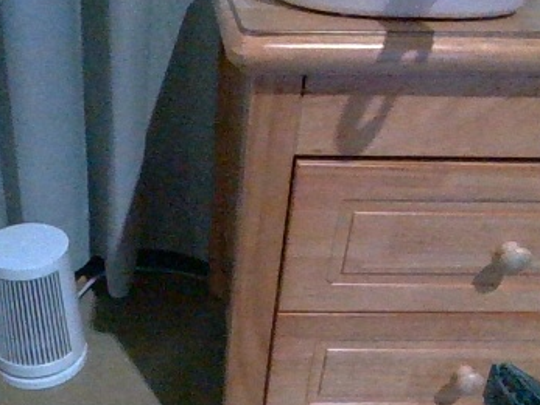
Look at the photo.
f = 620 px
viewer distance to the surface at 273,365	58.6 centimetres
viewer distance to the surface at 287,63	43.3 centimetres
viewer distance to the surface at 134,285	99.7 centimetres
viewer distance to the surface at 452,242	53.3 centimetres
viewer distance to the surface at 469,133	49.5 centimetres
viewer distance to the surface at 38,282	74.4 centimetres
